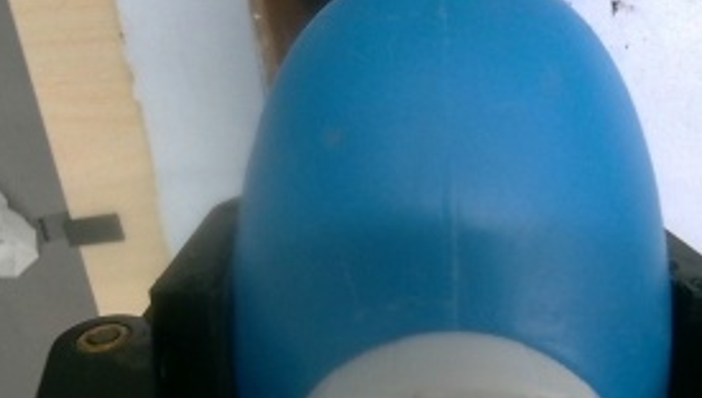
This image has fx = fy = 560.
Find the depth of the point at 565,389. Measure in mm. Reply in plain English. The distance between the lens and the point at 565,389 is 57 millimeters.
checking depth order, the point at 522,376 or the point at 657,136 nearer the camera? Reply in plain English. The point at 522,376 and the point at 657,136 differ in depth, and the closer of them is the point at 522,376.
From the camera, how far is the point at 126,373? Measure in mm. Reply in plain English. The point at 126,373 sits 64 millimeters from the camera.
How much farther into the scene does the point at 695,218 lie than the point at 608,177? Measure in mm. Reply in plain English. From the camera, the point at 695,218 is more distant than the point at 608,177 by 282 millimeters.
